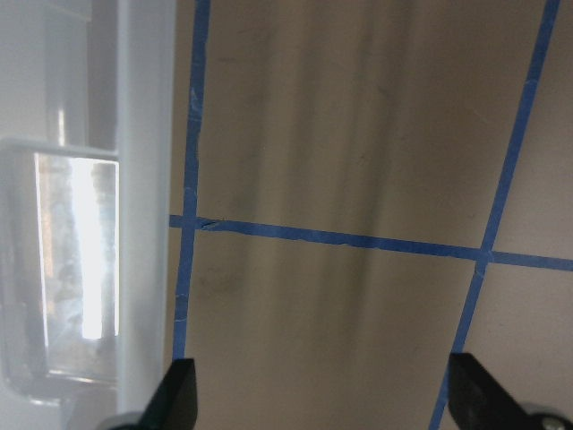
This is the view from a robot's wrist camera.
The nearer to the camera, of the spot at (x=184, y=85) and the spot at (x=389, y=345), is the spot at (x=184, y=85).
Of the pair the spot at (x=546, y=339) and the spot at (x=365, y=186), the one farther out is the spot at (x=546, y=339).
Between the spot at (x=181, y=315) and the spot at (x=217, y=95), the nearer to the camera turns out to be the spot at (x=217, y=95).
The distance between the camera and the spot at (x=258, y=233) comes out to 318 millimetres.
